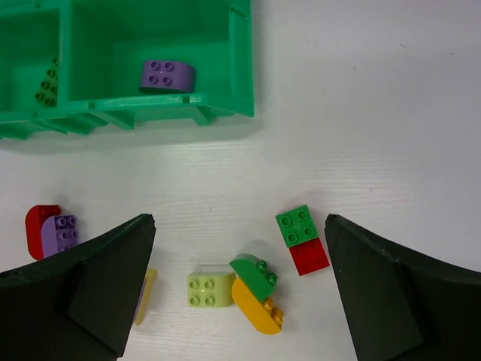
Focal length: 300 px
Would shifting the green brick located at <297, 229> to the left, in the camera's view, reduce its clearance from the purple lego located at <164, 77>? Yes
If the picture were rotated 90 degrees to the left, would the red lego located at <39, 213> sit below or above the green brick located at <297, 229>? Below
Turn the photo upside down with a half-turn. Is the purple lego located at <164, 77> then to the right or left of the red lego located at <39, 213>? Left
